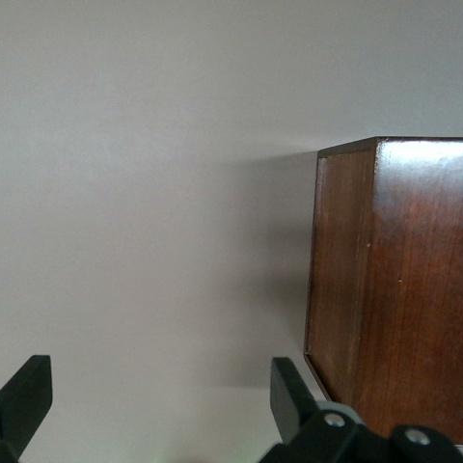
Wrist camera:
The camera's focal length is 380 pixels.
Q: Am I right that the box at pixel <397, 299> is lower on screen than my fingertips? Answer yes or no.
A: No
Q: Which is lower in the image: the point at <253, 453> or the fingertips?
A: The point at <253, 453>
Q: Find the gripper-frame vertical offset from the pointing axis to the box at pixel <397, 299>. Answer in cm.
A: 2.8 down
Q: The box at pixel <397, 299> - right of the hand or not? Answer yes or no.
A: Yes
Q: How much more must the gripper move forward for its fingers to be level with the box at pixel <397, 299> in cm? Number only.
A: 23.6
